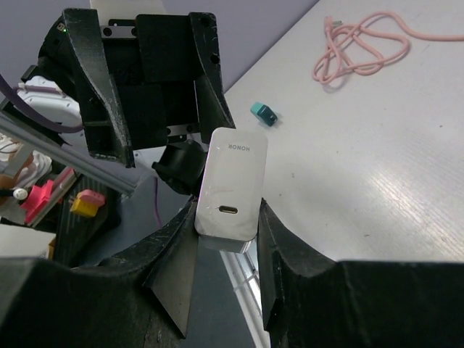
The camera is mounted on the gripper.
Q: How far back from the lens is the white charger near <233, 174>? No need to be exact. Tell me briefly.
A: Maybe 13 cm.
Q: How long do you think the white charger near <233, 174> is? No need to be exact. Answer in a sentence.
A: It's about 6 cm long.
Q: Judging by the image, how wide do you think the white charger near <233, 174> is? No need to be exact. Tell me briefly.
A: Around 3 cm, I'd say.
